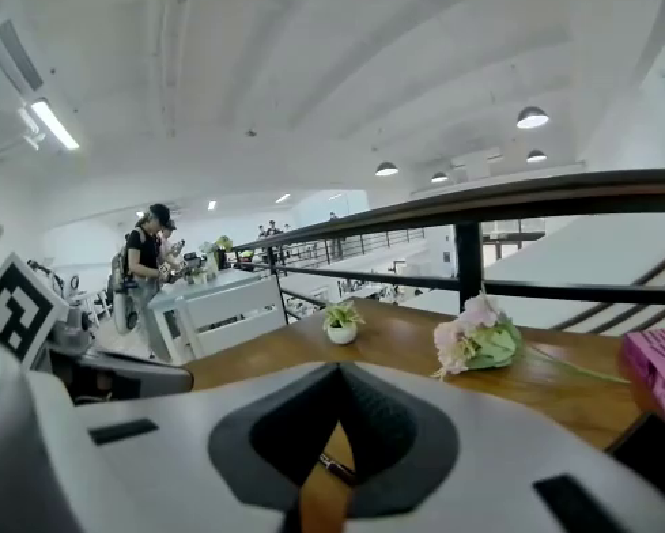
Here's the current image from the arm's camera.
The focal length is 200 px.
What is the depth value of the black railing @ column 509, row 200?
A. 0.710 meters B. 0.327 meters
B

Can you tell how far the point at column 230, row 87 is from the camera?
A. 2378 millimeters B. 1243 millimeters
A

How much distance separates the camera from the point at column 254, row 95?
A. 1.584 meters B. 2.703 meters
B

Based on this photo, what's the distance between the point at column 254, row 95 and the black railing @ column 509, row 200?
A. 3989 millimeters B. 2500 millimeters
A

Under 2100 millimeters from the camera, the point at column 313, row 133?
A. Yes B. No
B

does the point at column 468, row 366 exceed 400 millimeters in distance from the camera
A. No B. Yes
A

